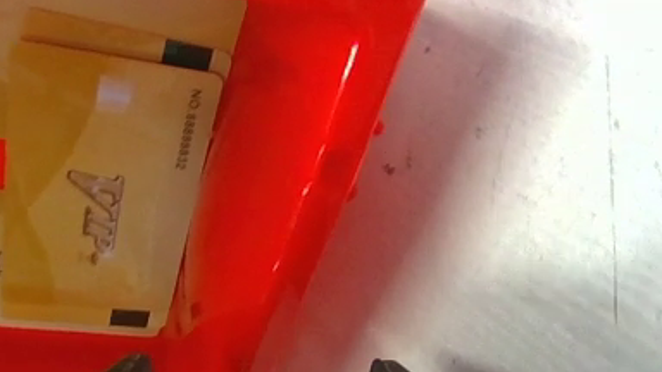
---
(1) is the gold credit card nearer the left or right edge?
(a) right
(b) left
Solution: b
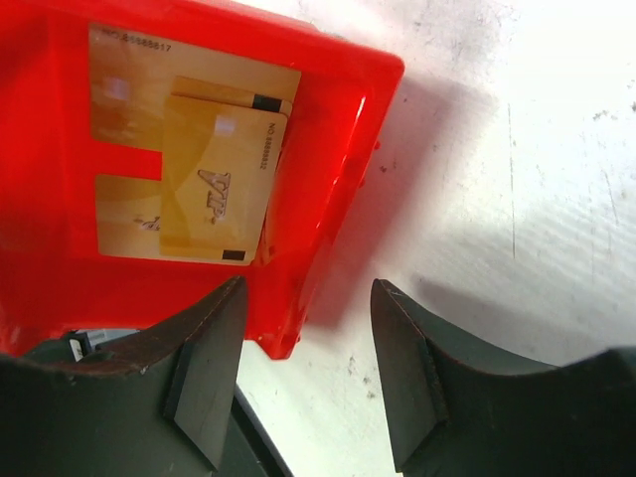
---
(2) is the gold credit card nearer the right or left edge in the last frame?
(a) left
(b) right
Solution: a
